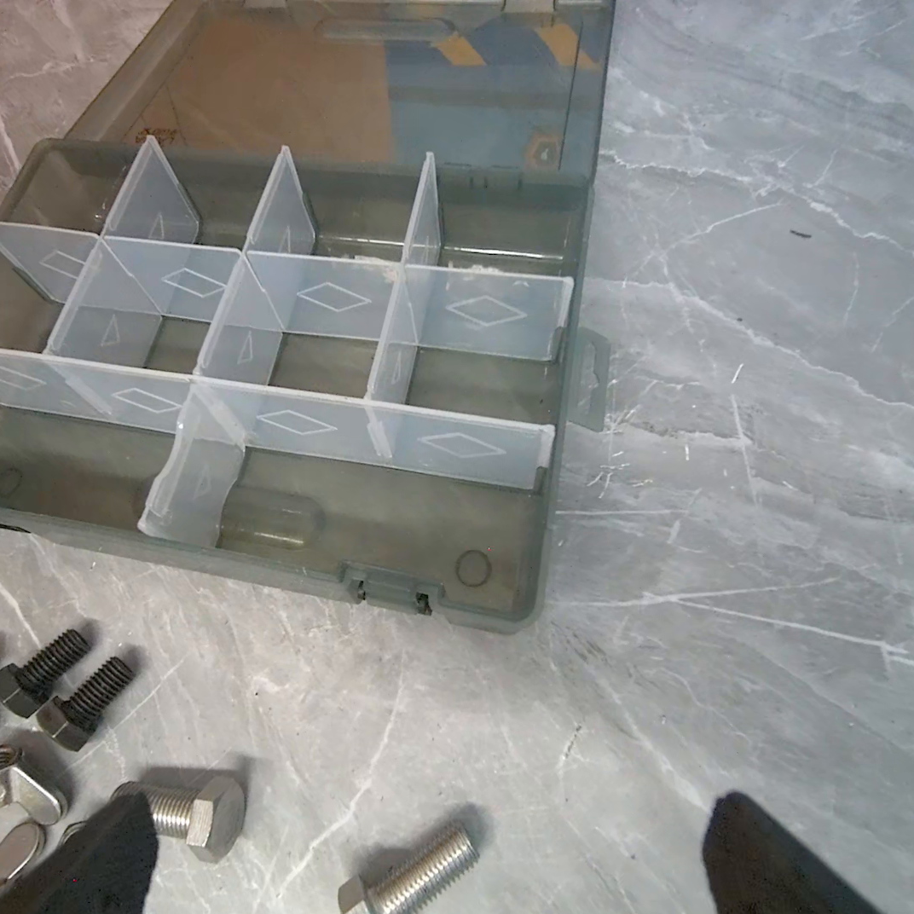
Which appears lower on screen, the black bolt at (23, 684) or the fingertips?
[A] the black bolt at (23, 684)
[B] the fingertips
[B]
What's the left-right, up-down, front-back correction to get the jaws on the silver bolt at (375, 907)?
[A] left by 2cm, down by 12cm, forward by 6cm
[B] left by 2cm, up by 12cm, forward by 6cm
[A]
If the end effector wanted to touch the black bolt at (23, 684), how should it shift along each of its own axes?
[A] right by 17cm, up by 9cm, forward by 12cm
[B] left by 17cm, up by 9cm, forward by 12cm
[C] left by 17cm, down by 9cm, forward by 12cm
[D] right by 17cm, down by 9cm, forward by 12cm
[C]
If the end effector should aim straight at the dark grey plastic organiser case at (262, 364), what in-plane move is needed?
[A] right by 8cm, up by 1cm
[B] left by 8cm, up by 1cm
[B]
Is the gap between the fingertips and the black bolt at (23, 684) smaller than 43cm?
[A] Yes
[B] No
[A]
